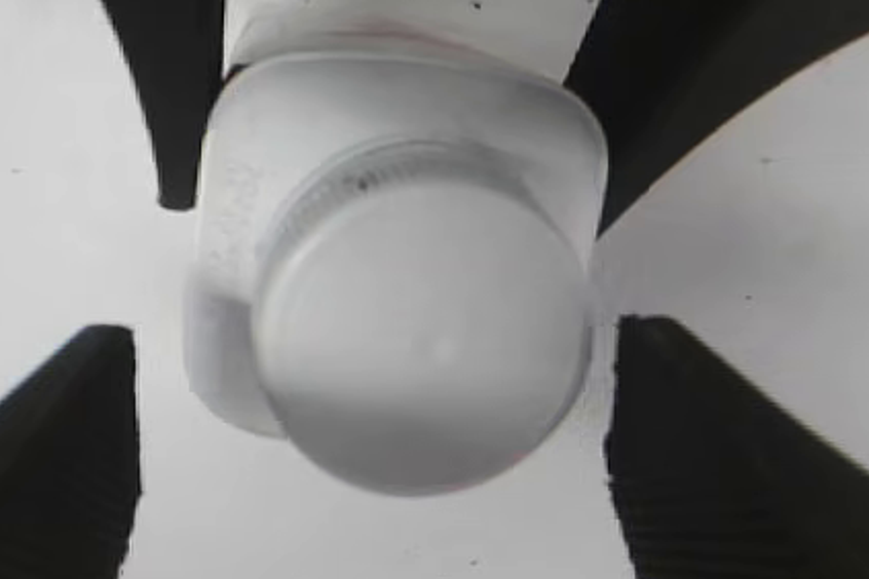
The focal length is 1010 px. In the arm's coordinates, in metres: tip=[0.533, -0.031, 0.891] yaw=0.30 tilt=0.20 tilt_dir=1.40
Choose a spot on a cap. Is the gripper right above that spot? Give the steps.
Cap: pixel (418, 331)
Spot straight below the gripper: (381, 401)
Error right in the picture: about 0.004 m
Error up in the picture: about 0.009 m
Picture right, in the arm's axes = (cos(yaw), sin(yaw)) = (cos(0.30), sin(0.30)) = (0.955, 0.296)
Picture up, in the arm's axes = (-sin(yaw), cos(yaw)) = (-0.296, 0.955)
Move = error right * picture right + error up * picture up = 0.004 * (0.955, 0.296) + 0.009 * (-0.296, 0.955) = (0.001, 0.010) m
New position = tip + move = (0.533, -0.031) + (0.001, 0.010) = (0.534, -0.021) m
Distance to move = sqrt(0.001^2 + 0.010^2) = 0.010 m
Lined up (within 0.02 m)? 0.010 < 0.02, so yes
